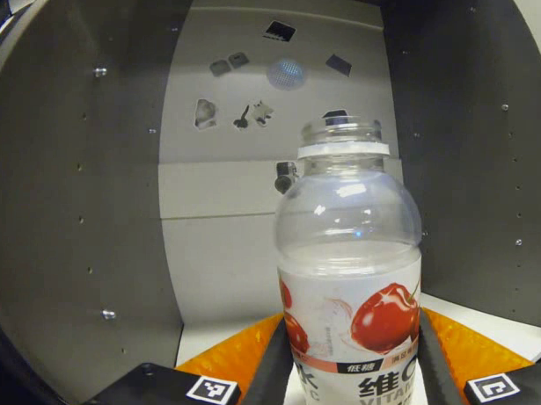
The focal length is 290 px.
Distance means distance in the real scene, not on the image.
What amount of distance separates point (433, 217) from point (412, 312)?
0.303 m

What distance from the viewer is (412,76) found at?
362mm

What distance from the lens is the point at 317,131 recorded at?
0.358 feet

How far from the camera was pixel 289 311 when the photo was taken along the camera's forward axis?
11.3 centimetres

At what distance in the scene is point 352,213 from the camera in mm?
98

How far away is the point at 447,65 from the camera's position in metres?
0.281

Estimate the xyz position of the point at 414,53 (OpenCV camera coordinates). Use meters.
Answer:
(0.214, -0.275, 0.345)

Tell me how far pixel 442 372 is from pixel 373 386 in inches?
1.52

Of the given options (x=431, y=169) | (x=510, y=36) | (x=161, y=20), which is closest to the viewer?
(x=510, y=36)

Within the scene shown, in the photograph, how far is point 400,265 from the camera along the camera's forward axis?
0.094 meters

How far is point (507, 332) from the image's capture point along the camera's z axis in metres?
0.190

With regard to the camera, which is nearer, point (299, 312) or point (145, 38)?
point (299, 312)

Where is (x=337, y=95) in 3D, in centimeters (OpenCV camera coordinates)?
(9.7, -19.2, 40.2)

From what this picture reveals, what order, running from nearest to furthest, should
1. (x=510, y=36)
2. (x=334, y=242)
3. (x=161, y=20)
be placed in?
(x=334, y=242), (x=510, y=36), (x=161, y=20)

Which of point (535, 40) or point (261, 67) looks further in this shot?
point (261, 67)

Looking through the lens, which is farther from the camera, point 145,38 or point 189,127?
point 189,127

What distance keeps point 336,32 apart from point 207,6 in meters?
0.247

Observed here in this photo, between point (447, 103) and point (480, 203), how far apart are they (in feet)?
0.528

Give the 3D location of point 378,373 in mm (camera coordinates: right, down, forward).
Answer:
(40, 87, 95)

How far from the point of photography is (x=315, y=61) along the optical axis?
402 millimetres

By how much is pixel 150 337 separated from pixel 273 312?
0.199m

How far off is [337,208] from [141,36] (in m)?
0.272

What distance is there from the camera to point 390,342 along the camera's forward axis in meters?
0.093
